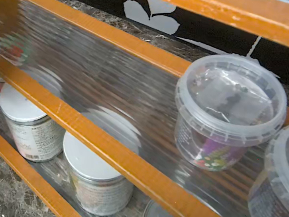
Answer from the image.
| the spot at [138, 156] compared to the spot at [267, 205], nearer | The spot at [267, 205] |
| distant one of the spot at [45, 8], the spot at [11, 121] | The spot at [45, 8] |
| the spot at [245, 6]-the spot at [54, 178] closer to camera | The spot at [245, 6] |
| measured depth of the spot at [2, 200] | 14 inches |
